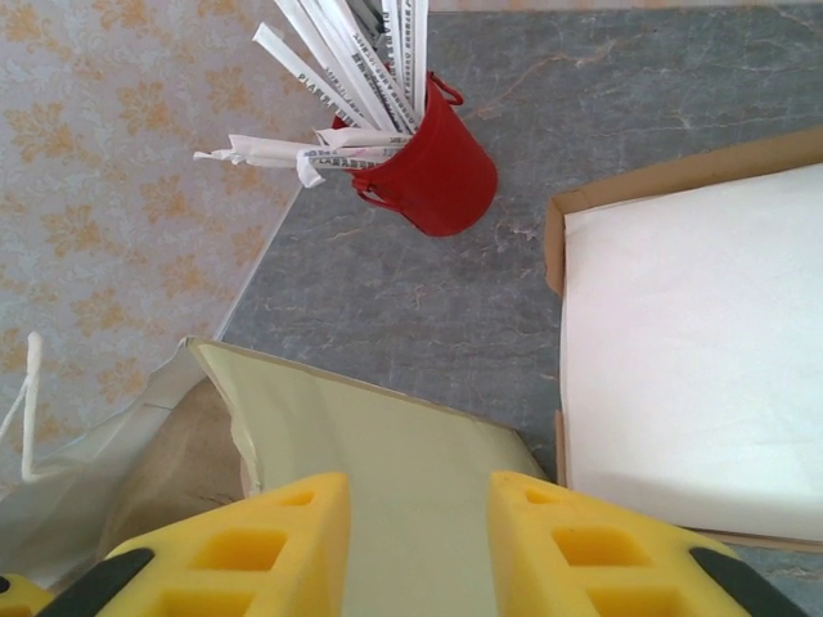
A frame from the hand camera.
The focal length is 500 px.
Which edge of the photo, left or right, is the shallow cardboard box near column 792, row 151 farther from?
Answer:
left
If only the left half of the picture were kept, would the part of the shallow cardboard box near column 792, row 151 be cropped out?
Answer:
yes
